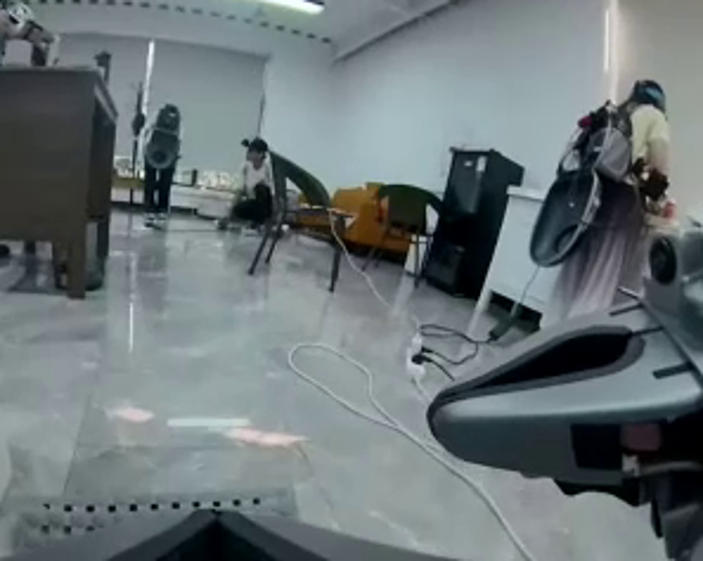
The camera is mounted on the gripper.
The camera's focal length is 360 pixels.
Q: Tell me: the spot at (524, 453) or the spot at (439, 112), which is nearer the camera?
A: the spot at (524, 453)
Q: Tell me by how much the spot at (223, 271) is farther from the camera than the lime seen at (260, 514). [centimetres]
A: lime not found
Q: Length of the straight line joining the spot at (342, 339) and the dark desk seen at (43, 169) in centimetres?
A: ~113.3 centimeters
